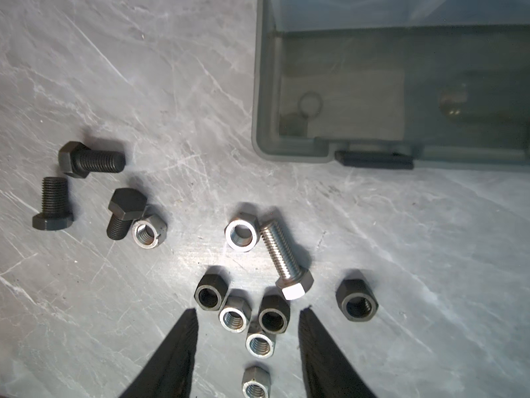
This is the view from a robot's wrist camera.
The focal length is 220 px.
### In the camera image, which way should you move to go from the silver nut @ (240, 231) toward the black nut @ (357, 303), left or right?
right

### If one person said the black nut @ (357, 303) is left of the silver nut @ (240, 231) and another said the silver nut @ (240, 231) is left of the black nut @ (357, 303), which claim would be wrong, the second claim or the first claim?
the first claim

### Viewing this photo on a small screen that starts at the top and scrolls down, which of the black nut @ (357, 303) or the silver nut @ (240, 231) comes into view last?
the black nut

